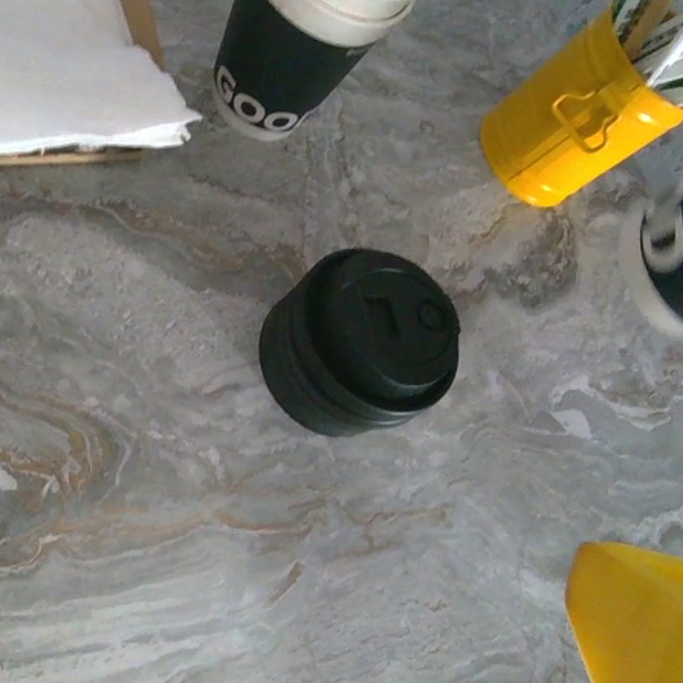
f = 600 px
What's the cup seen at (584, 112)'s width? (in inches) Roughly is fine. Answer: 4 inches.
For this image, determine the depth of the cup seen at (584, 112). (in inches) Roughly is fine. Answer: 15 inches.
